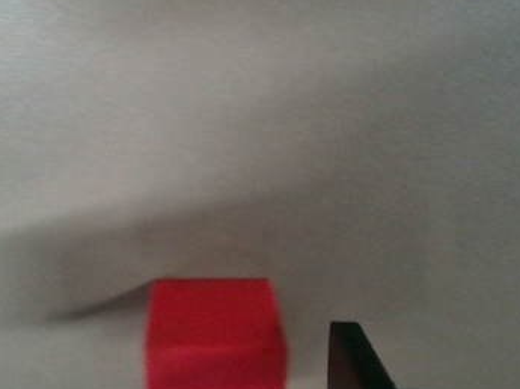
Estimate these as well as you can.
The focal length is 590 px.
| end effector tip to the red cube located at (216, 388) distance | 2.9 cm. |
